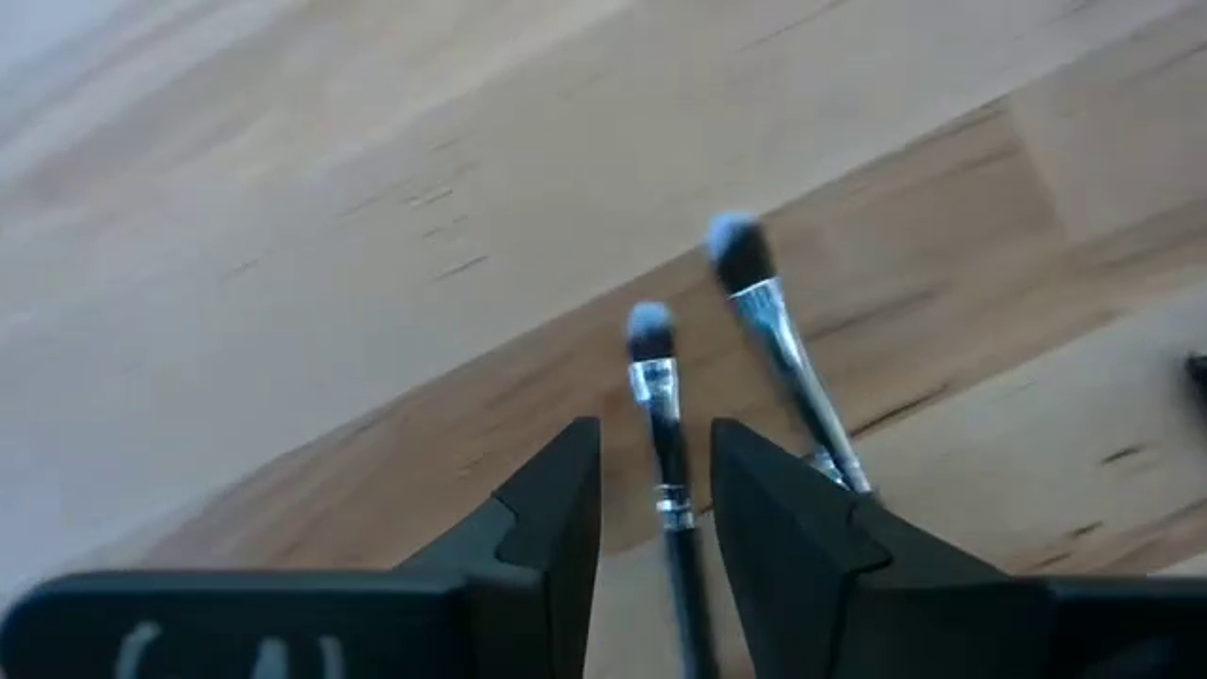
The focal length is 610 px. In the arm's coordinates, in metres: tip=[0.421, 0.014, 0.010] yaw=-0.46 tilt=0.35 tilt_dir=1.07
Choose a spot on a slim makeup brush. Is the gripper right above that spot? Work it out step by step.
Slim makeup brush: at (651, 329)
Spot straight below the gripper: (662, 449)
Offset right in the image: about -0.002 m
Offset up in the image: about 0.022 m
Image right, in the arm's axes = (cos(yaw), sin(yaw)) = (cos(-0.46), sin(-0.46)) = (0.896, -0.444)
Image up, in the arm's axes = (-sin(yaw), cos(yaw)) = (0.444, 0.896)
Move = offset right * image right + offset up * image up = -0.002 * (0.896, -0.444) + 0.022 * (0.444, 0.896) = (0.008, 0.021) m
New position = tip + move = (0.421, 0.014) + (0.008, 0.021) = (0.429, 0.035) m
Length of the move = sqrt(0.008^2 + 0.021^2) = 0.022 m
Lined up (within 0.02 m)? 0.022 >= 0.02, so no
